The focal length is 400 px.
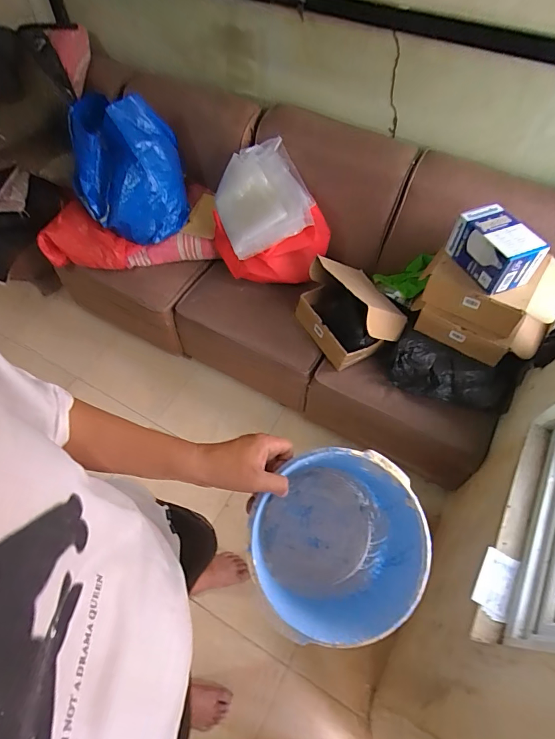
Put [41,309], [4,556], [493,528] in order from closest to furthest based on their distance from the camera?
[4,556] → [493,528] → [41,309]

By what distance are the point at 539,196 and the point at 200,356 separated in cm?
130.4

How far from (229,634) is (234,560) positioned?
0.198 m

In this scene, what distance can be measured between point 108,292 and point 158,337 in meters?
0.287

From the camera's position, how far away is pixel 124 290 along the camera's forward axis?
154.4cm

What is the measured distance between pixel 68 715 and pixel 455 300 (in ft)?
3.767

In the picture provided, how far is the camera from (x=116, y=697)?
0.950 feet

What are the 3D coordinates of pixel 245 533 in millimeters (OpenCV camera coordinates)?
(-109, 553, 1337)

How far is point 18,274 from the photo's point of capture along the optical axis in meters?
1.901

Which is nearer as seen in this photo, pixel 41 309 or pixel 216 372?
pixel 216 372

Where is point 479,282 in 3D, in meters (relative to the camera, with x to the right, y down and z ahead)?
(0.544, -0.235, 1.066)

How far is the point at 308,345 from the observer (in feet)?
4.329

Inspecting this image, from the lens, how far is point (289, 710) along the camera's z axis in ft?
3.594

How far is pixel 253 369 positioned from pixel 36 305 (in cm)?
123.2

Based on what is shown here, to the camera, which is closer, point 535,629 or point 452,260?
point 535,629

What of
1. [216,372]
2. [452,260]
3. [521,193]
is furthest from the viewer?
[216,372]

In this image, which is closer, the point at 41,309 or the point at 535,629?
the point at 535,629

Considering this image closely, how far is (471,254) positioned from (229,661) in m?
1.326

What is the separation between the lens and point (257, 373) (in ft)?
4.894

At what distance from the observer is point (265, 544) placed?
64.3 cm

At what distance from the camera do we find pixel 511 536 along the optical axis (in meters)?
0.827

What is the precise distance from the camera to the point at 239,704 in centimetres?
110.7

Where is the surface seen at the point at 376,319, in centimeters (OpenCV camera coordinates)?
(28.3, -14.4, 113.1)
